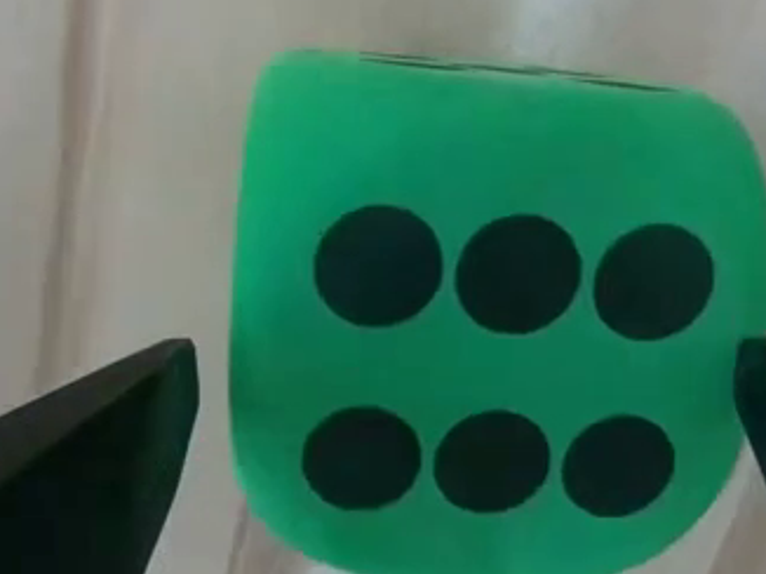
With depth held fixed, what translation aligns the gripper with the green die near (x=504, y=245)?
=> 0.3 centimetres right; 2.0 centimetres up
